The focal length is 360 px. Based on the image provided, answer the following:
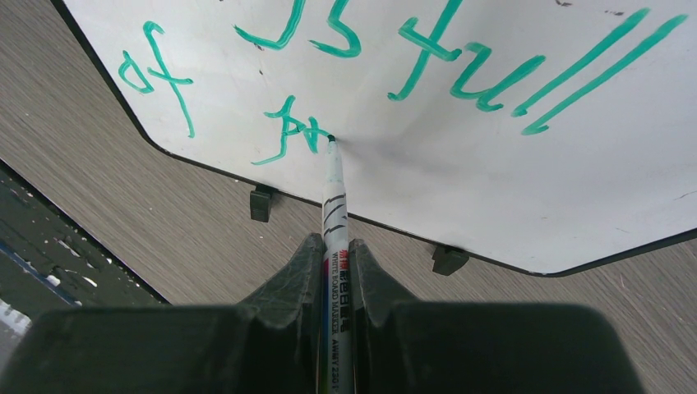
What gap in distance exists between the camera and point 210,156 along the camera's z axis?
233 millimetres

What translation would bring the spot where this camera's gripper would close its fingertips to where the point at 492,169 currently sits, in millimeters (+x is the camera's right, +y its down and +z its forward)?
(70, -33, 11)

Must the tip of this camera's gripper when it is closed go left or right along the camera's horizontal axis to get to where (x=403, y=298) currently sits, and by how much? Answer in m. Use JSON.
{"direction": "right", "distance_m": 0.017}

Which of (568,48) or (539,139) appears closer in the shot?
(568,48)

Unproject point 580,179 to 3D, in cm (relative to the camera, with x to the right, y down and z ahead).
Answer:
(10.0, -0.9, 14.9)

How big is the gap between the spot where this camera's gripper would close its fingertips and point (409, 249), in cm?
14.4

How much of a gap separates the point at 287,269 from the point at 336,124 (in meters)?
0.08

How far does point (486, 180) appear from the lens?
0.17 meters

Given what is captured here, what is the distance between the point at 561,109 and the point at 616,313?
25.2 cm

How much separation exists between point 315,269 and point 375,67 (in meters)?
0.07

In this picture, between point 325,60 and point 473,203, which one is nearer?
point 325,60

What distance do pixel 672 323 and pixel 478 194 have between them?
245mm

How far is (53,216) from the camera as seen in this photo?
29.4cm

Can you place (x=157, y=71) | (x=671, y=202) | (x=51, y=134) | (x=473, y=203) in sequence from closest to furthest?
1. (x=671, y=202)
2. (x=157, y=71)
3. (x=473, y=203)
4. (x=51, y=134)

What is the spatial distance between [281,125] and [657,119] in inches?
5.80

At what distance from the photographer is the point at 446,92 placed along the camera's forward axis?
5.07 inches

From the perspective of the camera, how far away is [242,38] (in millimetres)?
134

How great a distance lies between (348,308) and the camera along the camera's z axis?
109 mm

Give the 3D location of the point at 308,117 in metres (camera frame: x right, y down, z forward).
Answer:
(-0.017, -0.039, 0.165)

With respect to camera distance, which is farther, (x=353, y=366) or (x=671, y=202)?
(x=671, y=202)

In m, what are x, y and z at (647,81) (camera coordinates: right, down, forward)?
(0.089, -0.035, 0.103)

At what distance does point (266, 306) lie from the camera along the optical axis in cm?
7.7

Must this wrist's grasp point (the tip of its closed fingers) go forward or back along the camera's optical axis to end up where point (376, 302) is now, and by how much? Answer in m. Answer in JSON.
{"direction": "back", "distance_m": 0.070}

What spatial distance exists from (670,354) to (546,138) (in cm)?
29.2

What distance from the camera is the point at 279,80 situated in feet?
0.49

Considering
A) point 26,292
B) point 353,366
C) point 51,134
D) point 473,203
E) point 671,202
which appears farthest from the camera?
point 26,292

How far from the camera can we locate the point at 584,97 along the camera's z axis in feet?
0.37
